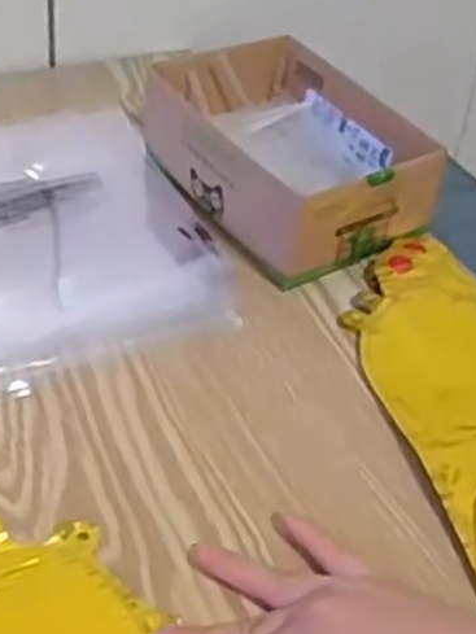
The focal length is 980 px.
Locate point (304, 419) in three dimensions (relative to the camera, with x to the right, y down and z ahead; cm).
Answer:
(3.6, 5.4, 53.0)

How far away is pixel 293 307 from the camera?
0.597m

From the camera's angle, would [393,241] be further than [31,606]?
Yes

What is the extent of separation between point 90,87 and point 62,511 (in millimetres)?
429

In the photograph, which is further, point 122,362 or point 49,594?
point 122,362

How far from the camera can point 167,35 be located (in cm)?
84.3

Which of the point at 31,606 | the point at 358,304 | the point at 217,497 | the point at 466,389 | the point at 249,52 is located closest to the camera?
the point at 31,606

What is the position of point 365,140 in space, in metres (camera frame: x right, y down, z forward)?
(0.089, -0.124, 0.677)

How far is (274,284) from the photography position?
0.609 meters

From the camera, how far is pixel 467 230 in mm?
712

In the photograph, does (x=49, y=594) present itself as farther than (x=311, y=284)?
No

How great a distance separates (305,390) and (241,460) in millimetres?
62

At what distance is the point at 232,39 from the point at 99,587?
0.584 metres

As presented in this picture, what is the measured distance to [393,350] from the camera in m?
0.569

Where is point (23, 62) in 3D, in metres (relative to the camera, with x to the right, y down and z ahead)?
(-0.173, -0.205, 0.780)

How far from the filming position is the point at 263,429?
0.523 metres

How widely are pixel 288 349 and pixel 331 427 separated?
0.062 metres

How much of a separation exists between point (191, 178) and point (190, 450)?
0.220m

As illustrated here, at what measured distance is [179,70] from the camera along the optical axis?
670 mm

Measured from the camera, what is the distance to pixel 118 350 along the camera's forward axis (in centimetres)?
55.6

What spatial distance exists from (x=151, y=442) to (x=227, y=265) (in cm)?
14.9

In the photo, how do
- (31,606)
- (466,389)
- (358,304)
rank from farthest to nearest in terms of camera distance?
1. (358,304)
2. (466,389)
3. (31,606)

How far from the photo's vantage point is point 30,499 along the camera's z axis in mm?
476
